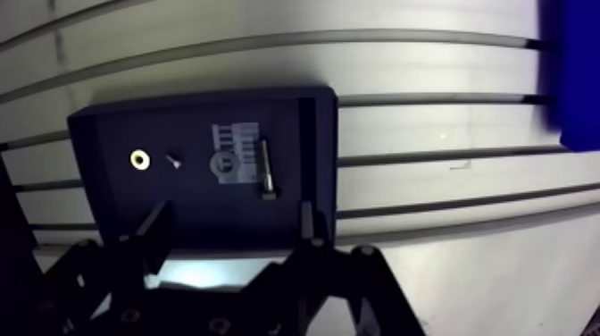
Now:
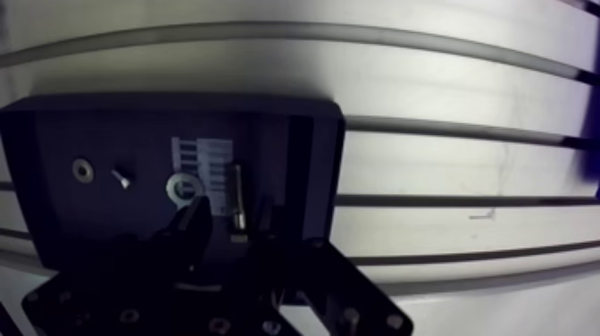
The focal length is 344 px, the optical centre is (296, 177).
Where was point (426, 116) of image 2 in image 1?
[400, 90]
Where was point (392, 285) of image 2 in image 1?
[395, 232]
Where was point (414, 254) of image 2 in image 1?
[409, 203]
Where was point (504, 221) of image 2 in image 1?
[480, 170]
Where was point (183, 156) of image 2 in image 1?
[222, 139]
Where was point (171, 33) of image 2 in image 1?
[204, 48]
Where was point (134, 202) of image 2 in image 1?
[183, 180]
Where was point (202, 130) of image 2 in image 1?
[234, 117]
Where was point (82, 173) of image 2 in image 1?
[139, 161]
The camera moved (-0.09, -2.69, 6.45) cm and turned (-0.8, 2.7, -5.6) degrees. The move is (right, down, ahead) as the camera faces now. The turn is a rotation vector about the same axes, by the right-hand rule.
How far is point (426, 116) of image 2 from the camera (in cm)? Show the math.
In image 1: (400, 90)
Lens distortion: too large to triangulate
Depth by eye ~ 18.5 cm
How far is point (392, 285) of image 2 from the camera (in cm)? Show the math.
In image 1: (395, 232)
Lens distortion: too large to triangulate
Depth by eye ~ 24.6 cm
